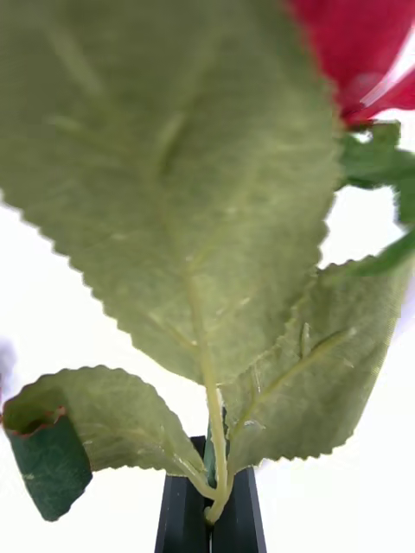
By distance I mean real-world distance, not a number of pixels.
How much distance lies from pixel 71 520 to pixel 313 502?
0.631 feet

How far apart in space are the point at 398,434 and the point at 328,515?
8.6 cm

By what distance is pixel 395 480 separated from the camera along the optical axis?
239 millimetres

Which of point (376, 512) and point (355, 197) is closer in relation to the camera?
point (355, 197)

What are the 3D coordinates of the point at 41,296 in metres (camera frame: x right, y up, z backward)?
(-0.098, -0.012, -0.205)

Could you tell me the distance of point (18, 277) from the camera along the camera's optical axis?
201 millimetres

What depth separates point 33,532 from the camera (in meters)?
0.278

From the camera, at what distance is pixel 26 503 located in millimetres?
266

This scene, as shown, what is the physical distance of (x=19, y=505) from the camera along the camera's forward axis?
268mm

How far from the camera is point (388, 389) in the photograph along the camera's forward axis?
0.219m

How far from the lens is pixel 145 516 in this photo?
0.880ft

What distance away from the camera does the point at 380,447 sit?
0.231 metres

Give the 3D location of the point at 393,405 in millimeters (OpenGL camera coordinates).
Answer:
(126, -84, -222)

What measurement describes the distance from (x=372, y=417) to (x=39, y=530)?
0.912ft

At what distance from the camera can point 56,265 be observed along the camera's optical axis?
19.8 cm

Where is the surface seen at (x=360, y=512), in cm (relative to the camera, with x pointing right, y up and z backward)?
(11.8, -17.6, -25.1)

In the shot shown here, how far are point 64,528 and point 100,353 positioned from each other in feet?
0.571

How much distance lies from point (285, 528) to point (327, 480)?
0.183 ft

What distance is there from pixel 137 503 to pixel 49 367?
0.135 m
